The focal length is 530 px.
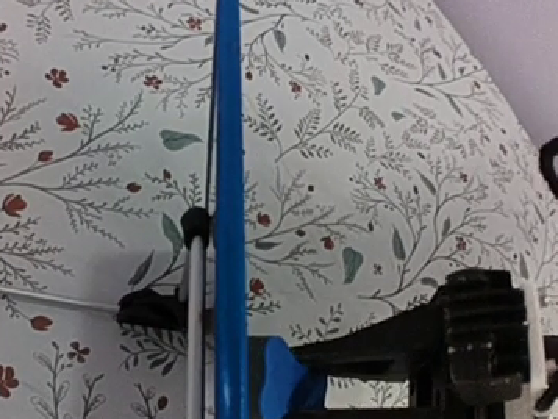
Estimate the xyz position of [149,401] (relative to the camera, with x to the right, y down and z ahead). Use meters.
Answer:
(-0.072, 0.108, 0.280)

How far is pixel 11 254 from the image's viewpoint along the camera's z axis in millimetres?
277

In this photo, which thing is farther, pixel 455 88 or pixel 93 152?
pixel 455 88

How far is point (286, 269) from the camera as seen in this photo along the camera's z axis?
14.68 inches

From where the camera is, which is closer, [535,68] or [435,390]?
[435,390]

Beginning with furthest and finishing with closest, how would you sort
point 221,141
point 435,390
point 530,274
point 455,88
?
1. point 455,88
2. point 530,274
3. point 435,390
4. point 221,141

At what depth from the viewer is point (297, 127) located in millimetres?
448

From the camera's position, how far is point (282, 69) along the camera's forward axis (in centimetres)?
47.6

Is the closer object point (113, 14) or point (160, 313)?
point (160, 313)

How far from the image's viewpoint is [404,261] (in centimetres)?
44.1

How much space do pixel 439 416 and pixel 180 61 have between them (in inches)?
13.00

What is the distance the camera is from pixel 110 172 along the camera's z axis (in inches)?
13.19

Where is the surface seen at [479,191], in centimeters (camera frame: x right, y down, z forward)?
(21.9, -2.1, 55.6)

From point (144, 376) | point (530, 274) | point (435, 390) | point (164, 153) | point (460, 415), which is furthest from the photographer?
point (530, 274)

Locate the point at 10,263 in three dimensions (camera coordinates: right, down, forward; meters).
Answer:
(-0.152, 0.030, 0.274)

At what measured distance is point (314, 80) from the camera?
0.493 meters

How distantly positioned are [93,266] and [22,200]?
59 millimetres

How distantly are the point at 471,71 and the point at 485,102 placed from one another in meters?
0.056

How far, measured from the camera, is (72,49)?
0.366m

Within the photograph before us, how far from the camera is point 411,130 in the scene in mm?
540

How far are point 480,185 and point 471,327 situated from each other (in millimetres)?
457

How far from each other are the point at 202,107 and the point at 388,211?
182mm

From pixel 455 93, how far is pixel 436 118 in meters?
0.085
